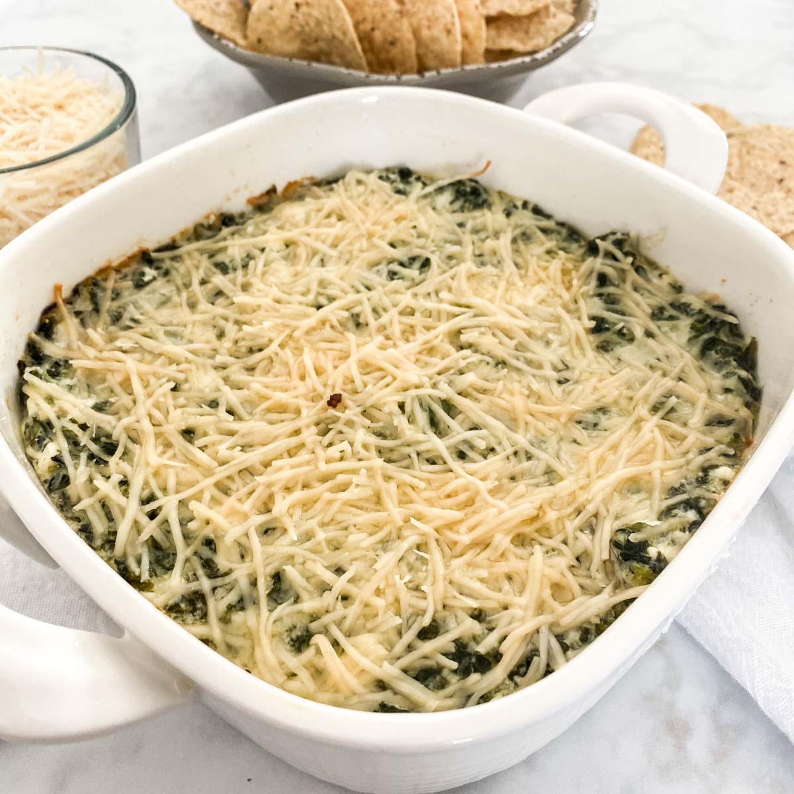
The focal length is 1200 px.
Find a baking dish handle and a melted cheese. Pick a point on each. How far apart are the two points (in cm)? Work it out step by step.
Baking dish handle: pixel (654, 110), depth ≈ 44.7 cm
Melted cheese: pixel (390, 436), depth ≈ 38.4 cm
Difference across the image ≈ 15.5 cm
Depth difference = 44.7 - 38.4 = 6.3 cm
Distance = √(difference across the image² + depth difference²) = √(15.5² + 6.3²) = 16.7 cm
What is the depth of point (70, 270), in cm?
42.2
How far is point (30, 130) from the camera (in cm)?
49.5
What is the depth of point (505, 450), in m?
0.378
